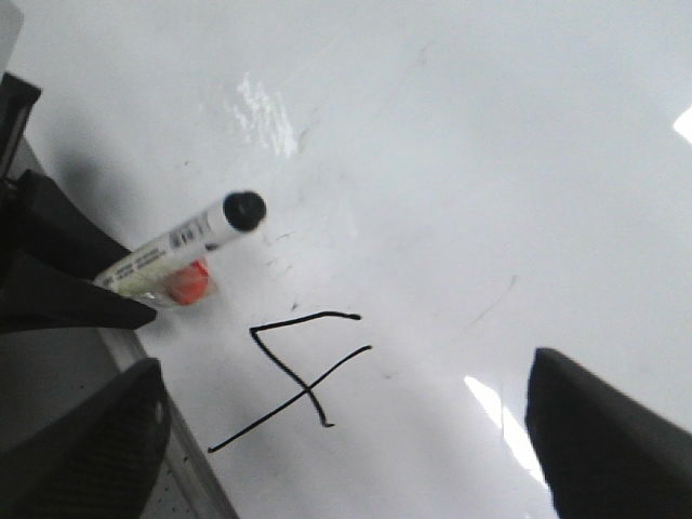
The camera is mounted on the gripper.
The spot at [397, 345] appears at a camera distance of 0.263 m.
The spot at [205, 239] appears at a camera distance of 0.195 m.
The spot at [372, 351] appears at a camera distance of 0.267 m.
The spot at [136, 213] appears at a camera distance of 0.318 m.
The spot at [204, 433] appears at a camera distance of 0.293 m.
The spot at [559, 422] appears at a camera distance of 0.101 m.
